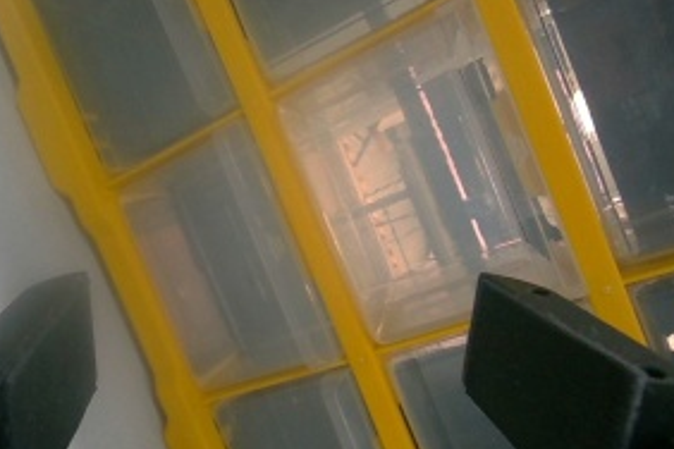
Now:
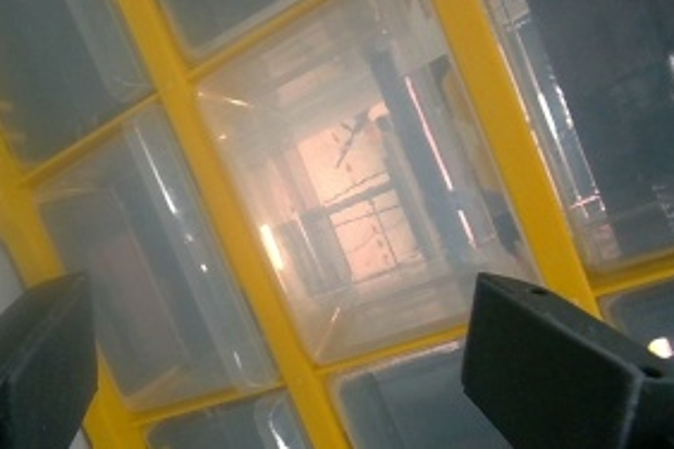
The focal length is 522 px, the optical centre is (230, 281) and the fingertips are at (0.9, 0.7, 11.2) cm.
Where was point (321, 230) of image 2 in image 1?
[366, 227]
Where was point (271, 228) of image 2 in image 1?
[333, 222]
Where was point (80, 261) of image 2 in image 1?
[161, 254]
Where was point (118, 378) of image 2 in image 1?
[191, 359]
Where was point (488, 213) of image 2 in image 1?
[511, 219]
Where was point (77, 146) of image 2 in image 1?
[166, 153]
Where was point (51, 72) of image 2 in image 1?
[143, 89]
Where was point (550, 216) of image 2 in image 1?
[584, 216]
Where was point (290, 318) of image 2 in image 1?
[354, 302]
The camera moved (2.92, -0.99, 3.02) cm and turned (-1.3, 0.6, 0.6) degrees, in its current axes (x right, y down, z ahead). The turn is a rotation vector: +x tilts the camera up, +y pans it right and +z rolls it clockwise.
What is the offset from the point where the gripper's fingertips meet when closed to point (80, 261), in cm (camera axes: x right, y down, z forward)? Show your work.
In image 1: (161, 254)
Lens distortion: small
With the camera's turn undone = (161, 254) rotated by (1.3, -0.6, -0.6) degrees = (155, 243)
Shift in x = 155 - 80 = 75 px
Pixels from centre = 155 - 230 = -75 px
Depth = (focal length * move right - pixels from centre * move ahead) / shift = (522 * 2.92 - (-75) * 3.02) / 75 = (1524.24 - (-226.5)) / 75 = 1750.74 / 75 = 23.3 cm
Right of the camera = (x - centre x) * depth / focal length = (80 - 230) * 23.3 / 522 = -6.7 cm
Down from the camera = (y - centre y) * depth / focal length = (261 - 281) * 23.3 / 522 = -0.9 cm
Offset = (right, down, depth) - fingertips = (-6.7, -0.9, 23.3) - (0.9, 0.7, 11.2) = (-7.6, -1.6, 12.1) cm
Between the fingers? no
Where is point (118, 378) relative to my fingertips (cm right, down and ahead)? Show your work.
In image 1: (191, 359)
Lens distortion: small
With the camera's turn undone = (191, 359) rotated by (1.3, -0.6, -0.6) degrees = (186, 347)
Shift in x = 186 - 118 = 68 px
Pixels from centre = 186 - 230 = -44 px
Depth = (focal length * move right - pixels from centre * move ahead) / shift = (522 * 2.92 - (-44) * 3.02) / 68 = (1524.24 - (-132.88)) / 68 = 1657.12 / 68 = 24.4 cm
Right of the camera = (x - centre x) * depth / focal length = (118 - 230) * 24.4 / 522 = -5.2 cm
Down from the camera = (y - centre y) * depth / focal length = (378 - 281) * 24.4 / 522 = 4.5 cm
Offset = (right, down, depth) - fingertips = (-5.2, 4.5, 24.4) - (0.9, 0.7, 11.2) = (-6.1, 3.8, 13.2) cm
Between the fingers? no
